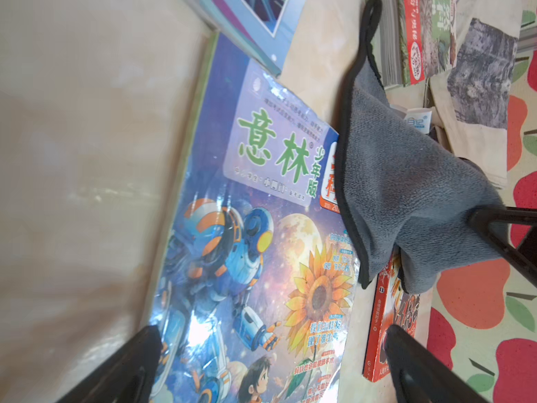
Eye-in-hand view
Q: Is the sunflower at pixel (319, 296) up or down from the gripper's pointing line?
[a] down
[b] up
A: a
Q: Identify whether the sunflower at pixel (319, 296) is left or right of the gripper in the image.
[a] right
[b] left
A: a
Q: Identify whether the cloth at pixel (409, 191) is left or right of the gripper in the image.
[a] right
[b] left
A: a
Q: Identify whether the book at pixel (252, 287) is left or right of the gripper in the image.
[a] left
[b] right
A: a
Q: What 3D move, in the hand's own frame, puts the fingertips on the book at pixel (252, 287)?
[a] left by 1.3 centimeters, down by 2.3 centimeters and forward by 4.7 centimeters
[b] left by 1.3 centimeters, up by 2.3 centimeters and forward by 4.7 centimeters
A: a
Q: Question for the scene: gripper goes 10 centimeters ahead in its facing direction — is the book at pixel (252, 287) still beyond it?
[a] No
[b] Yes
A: a
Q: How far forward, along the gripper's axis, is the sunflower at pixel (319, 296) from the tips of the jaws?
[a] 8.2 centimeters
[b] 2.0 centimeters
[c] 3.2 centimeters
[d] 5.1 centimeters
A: a
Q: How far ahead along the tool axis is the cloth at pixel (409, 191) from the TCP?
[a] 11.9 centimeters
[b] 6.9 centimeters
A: a
